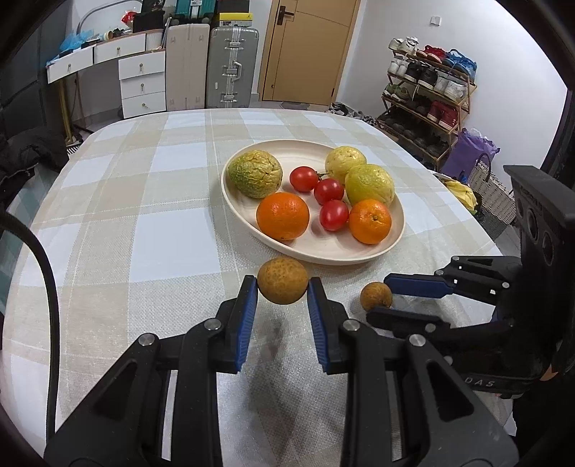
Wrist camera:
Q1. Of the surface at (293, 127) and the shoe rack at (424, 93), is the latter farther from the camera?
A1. yes

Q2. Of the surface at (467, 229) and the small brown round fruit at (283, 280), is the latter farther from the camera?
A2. no

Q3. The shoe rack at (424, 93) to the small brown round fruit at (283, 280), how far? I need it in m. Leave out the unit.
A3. 1.770

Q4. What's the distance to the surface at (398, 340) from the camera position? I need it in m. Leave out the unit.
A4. 0.071

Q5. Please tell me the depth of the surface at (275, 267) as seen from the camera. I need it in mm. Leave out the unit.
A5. 117

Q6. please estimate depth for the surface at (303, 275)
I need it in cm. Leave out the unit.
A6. 11.9

